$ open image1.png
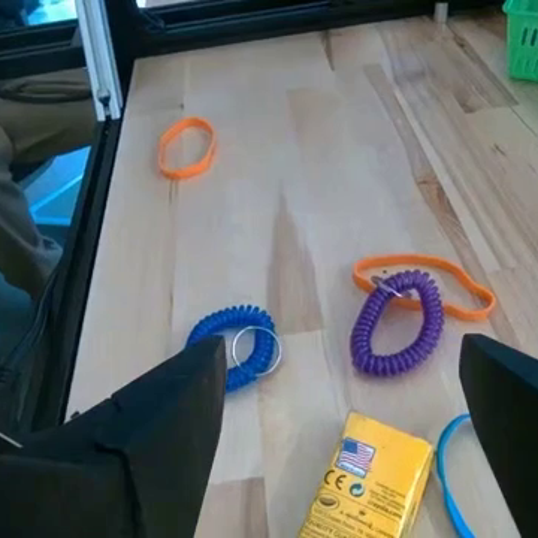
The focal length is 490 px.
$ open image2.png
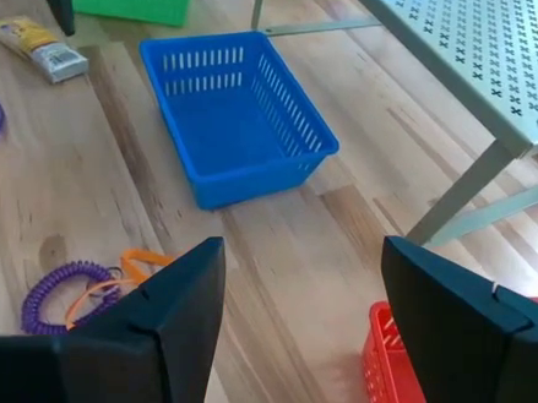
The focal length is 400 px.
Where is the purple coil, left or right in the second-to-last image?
right

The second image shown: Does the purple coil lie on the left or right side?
left

